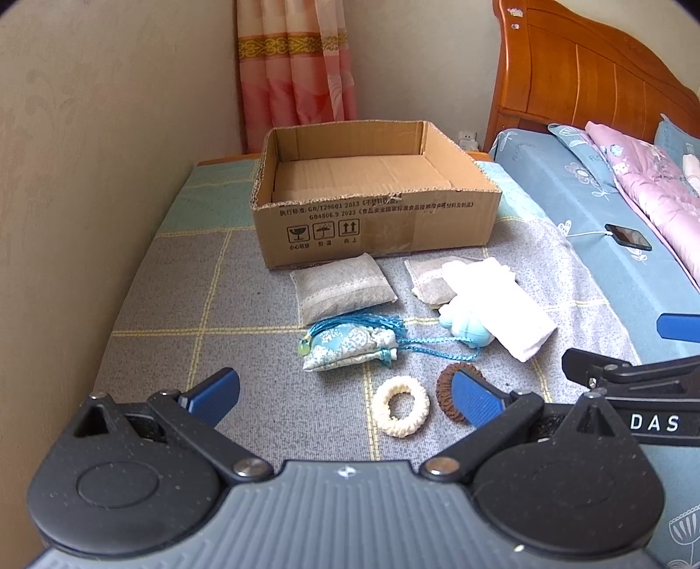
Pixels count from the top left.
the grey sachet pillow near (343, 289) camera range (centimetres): 29.6
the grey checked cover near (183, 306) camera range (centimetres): 30.6
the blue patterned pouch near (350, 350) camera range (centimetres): 24.4
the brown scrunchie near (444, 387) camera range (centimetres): 23.3
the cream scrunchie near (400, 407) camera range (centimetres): 23.8
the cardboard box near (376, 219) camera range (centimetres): 31.0
